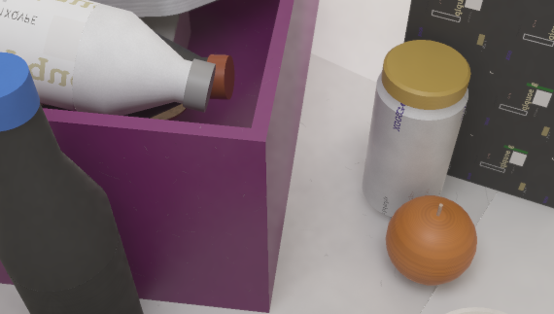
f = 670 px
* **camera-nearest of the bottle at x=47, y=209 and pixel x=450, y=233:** bottle at x=47, y=209
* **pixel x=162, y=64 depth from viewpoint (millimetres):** 391
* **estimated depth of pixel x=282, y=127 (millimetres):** 422
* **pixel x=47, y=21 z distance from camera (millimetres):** 375
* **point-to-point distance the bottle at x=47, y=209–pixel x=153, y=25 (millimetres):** 319
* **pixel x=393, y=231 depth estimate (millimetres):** 456
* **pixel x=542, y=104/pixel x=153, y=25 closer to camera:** pixel x=542, y=104
